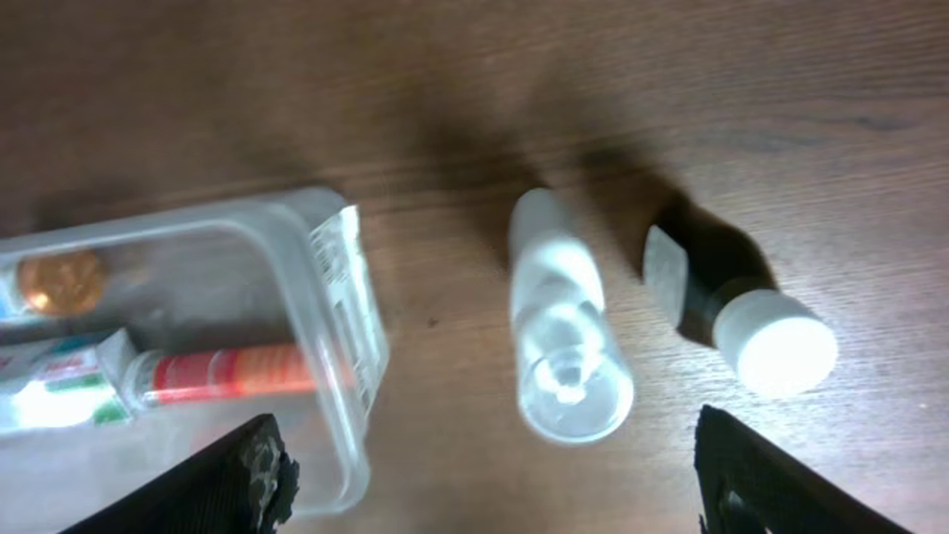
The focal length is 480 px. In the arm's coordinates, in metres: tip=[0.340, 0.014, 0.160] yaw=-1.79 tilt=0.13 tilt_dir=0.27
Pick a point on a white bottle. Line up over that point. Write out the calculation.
White bottle: pixel (574, 378)
Going straight down, the gripper lands at: (491, 231)
Gap right in the image ≈ 0.026 m
Gap up in the image ≈ -0.006 m
Image right, in the arm's axes = (cos(yaw), sin(yaw)) = (cos(-1.79), sin(-1.79)) = (-0.217, -0.976)
Image up, in the arm's axes = (-sin(yaw), cos(yaw)) = (0.976, -0.217)
Move = gap right × image right + gap up × image up = 0.026 × (-0.217, -0.976) + (-0.006) × (0.976, -0.217) = (-0.011, -0.024) m
Goal = tip + move = (0.340, 0.014) + (-0.011, -0.024) = (0.329, -0.010) m
Length of the move = √((-0.011)² + (-0.024)²) = 0.026 m
Lined up before moving (within 0.02 m)? 0.026 ≥ 0.02, so no
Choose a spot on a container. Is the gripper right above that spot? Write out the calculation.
Container: pixel (239, 273)
Going straight down, the gripper lands at: (491, 231)
Gap right in the image ≈ -0.143 m
Gap up in the image ≈ -0.029 m
Image right, in the arm's axes = (cos(yaw), sin(yaw)) = (cos(-1.79), sin(-1.79)) = (-0.217, -0.976)
Image up, in the arm's axes = (-sin(yaw), cos(yaw)) = (0.976, -0.217)
Move = gap right × image right + gap up × image up = -0.143 × (-0.217, -0.976) + (-0.029) × (0.976, -0.217) = (0.003, 0.146) m
Goal = tip + move = (0.340, 0.014) + (0.003, 0.146) = (0.343, 0.160) m
Length of the move = √(0.003² + 0.146²) = 0.146 m
Lined up (within 0.02 m)? 0.146 ≥ 0.02, so no
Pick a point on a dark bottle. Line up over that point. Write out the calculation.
Dark bottle: pixel (706, 273)
Going straight down, the gripper lands at: (491, 231)
Gap right in the image ≈ 0.082 m
Gap up in the image ≈ 0.004 m
Image right, in the arm's axes = (cos(yaw), sin(yaw)) = (cos(-1.79), sin(-1.79)) = (-0.217, -0.976)
Image up, in the arm's axes = (-sin(yaw), cos(yaw)) = (0.976, -0.217)
Move = gap right × image right + gap up × image up = 0.082 × (-0.217, -0.976) + 0.004 × (0.976, -0.217) = (-0.014, -0.081) m
Goal = tip + move = (0.340, 0.014) + (-0.014, -0.081) = (0.326, -0.067) m
Length of the move = √((-0.014)² + (-0.081)²) = 0.082 m
Lined up before moving (within 0.02 m)? 0.082 ≥ 0.02, so no
